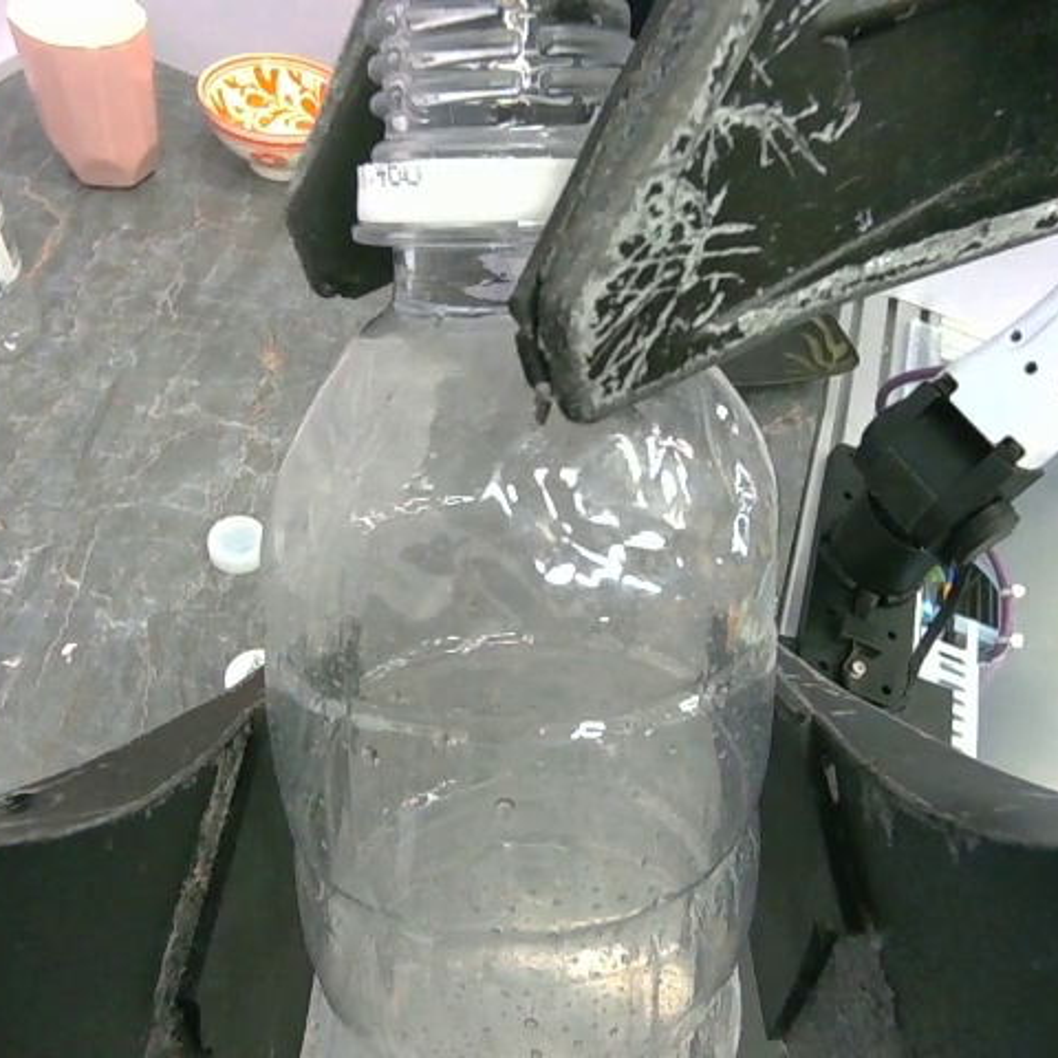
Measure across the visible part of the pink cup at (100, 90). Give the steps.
True size: about 7.6 cm
Endpoints: (34, 96), (153, 86)
Apparent size = sqrt((153 - 34)^2 + (96 - 86)^2) = 119 px
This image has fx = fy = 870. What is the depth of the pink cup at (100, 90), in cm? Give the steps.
Distance from the camera = focal length * true size / apparent size = 870 * 7.6 / 119 = 55.6 cm
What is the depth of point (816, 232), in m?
0.07
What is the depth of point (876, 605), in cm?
53.8
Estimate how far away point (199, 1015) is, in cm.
8.1
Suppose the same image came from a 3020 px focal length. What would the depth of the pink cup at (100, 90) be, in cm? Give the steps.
Distance from the camera = focal length * true size / apparent size = 3020 * 7.6 / 119 = 192.9 cm
